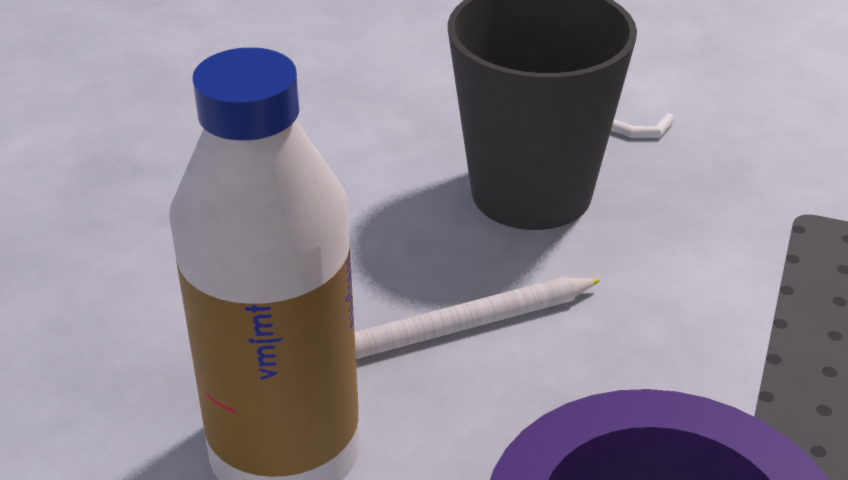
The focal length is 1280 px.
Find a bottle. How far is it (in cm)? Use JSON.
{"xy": [266, 279], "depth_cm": 38.3}
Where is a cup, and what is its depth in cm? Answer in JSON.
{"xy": [538, 116], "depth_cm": 51.8}
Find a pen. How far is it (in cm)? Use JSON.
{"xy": [469, 315], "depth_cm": 51.1}
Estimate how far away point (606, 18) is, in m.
0.55
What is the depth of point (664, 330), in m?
0.52
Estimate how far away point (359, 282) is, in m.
0.54
